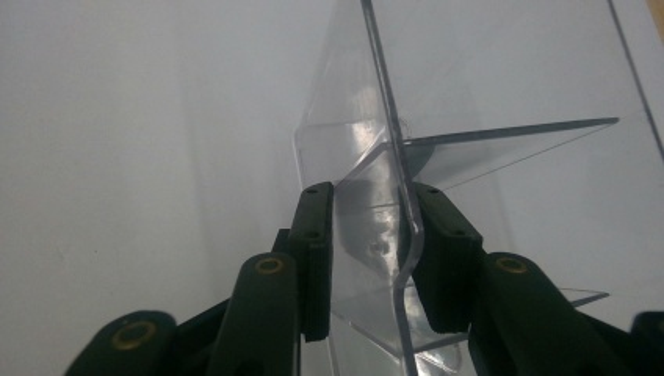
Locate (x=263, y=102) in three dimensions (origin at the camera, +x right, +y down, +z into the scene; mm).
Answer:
(-32, -42, 165)

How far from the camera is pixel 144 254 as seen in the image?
0.452ft

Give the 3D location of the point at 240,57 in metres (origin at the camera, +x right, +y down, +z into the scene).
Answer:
(-0.044, -0.065, 0.166)

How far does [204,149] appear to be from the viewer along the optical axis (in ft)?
0.50

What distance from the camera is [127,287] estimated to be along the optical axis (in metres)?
0.13

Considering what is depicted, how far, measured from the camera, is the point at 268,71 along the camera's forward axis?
0.552 ft

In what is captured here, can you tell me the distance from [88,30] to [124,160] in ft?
0.20

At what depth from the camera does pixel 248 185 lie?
0.15m

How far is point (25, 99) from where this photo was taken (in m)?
0.14

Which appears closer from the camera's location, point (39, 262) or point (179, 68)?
point (39, 262)

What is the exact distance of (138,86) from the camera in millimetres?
151

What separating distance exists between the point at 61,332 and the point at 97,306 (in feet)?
0.04

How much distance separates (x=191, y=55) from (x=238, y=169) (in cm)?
6.0

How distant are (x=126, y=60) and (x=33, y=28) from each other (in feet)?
0.12

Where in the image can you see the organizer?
(376, 157)

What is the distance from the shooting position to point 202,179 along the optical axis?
0.15m

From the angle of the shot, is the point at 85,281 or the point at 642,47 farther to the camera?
the point at 642,47

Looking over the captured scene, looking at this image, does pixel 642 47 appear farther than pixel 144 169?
Yes
